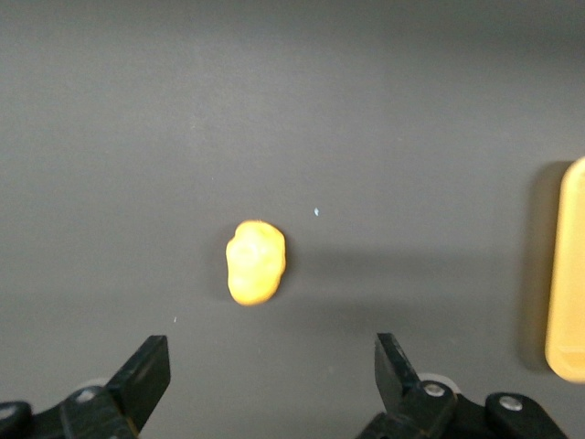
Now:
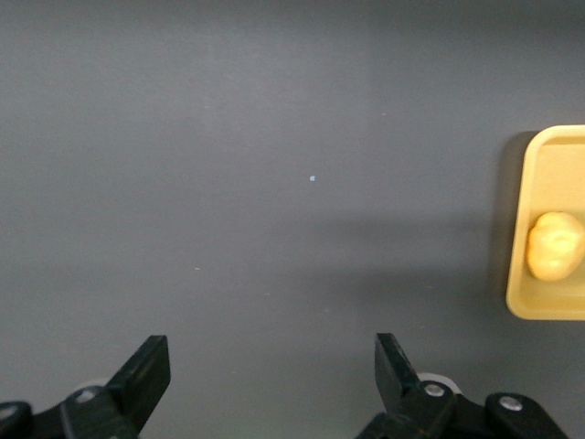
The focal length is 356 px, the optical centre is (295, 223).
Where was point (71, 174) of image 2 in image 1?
[25, 204]
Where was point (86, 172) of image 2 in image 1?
[43, 202]
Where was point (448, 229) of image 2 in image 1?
[474, 270]
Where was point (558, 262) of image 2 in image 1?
out of view
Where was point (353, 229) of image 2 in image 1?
[364, 271]
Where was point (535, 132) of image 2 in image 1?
[569, 162]
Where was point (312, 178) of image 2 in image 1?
[316, 212]
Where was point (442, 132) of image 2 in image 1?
[466, 159]
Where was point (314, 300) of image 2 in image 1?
[318, 356]
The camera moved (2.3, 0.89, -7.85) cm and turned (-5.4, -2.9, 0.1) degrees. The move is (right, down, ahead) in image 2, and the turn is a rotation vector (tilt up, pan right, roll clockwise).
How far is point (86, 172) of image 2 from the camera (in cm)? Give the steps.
Match in image 1: (43, 202)
Lens distortion: small
Without the rotation = (43, 202) rotated by (5.4, 2.9, -0.1) degrees = (67, 170)
Disparity in x = 67 − 86 = -19 px
Pixels from centre = 67 − 295 = -228 px
Depth = (focal length × move right − pixels from centre × move ahead) ÷ disparity = (356 × 2.3 − (-228) × (-7.85)) ÷ (-19) = (818.8 − 1789.8) ÷ (-19) = -971 ÷ (-19) = 51.1 cm
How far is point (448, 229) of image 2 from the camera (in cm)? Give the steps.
Match in image 1: (474, 270)
Lens distortion: small
Without the rotation = (474, 270) rotated by (5.4, 2.9, -0.1) degrees = (496, 237)
Disparity in x = 496 − 448 = 48 px
Pixels from centre = 496 − 295 = 201 px
Depth = (focal length × move right − pixels from centre × move ahead) ÷ disparity = (356 × 2.3 − 201 × (-7.85)) ÷ 48 = (818.8 − (-1577.85)) ÷ 48 = 2396.65 ÷ 48 = 49.9 cm
